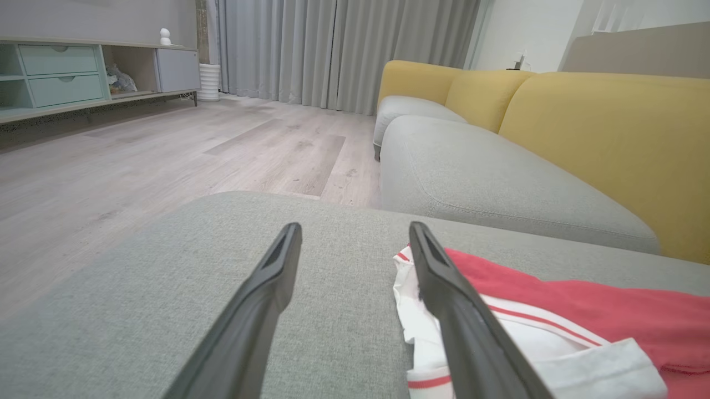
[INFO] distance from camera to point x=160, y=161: 1320 millimetres
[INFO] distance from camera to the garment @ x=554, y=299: 202 millimetres
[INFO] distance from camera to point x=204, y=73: 2601 millimetres
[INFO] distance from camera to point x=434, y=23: 2990 millimetres
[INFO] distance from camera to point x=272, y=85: 3347 millimetres
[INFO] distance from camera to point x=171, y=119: 1995 millimetres
